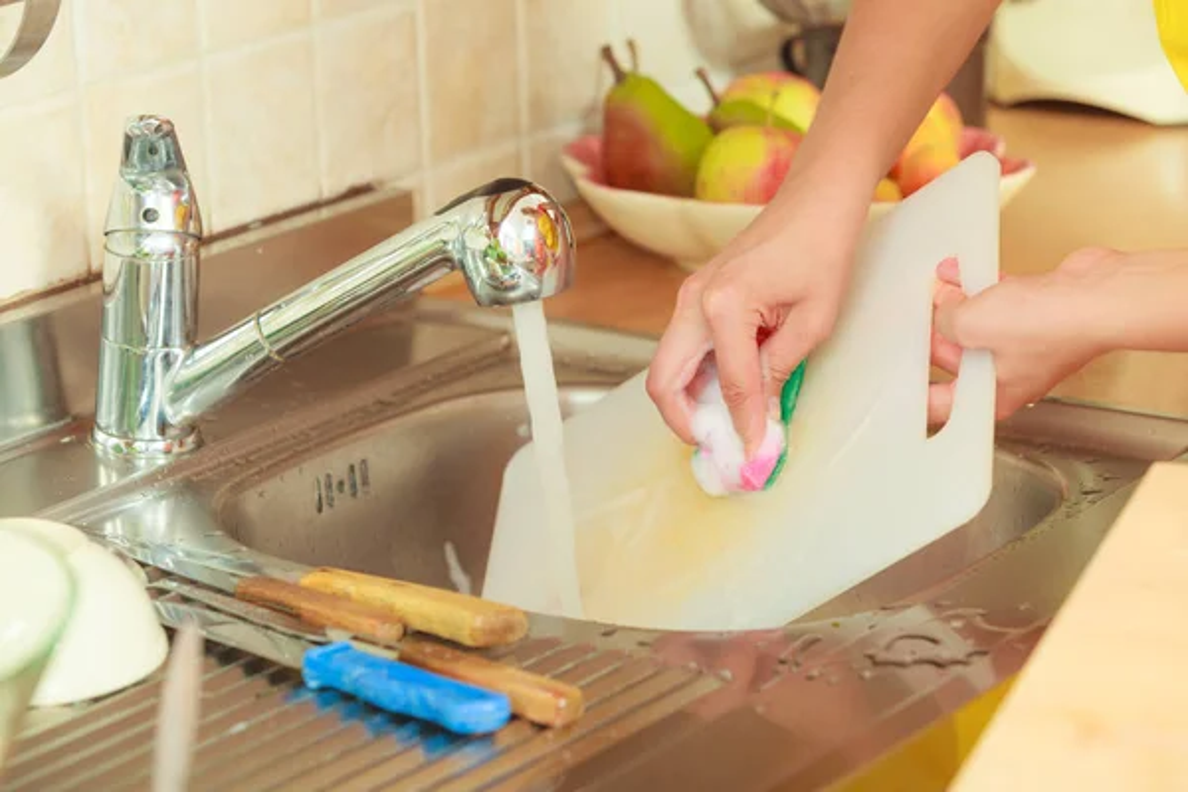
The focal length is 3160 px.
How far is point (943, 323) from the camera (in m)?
1.442
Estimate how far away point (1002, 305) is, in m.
1.417
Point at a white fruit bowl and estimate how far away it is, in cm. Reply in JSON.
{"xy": [707, 218], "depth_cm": 172.4}
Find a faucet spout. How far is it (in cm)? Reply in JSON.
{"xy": [240, 355], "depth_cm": 148.1}
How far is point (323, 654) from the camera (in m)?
1.296
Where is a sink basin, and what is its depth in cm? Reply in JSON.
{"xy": [458, 484], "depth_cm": 161.8}
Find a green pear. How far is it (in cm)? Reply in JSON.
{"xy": [648, 135], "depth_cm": 177.9}
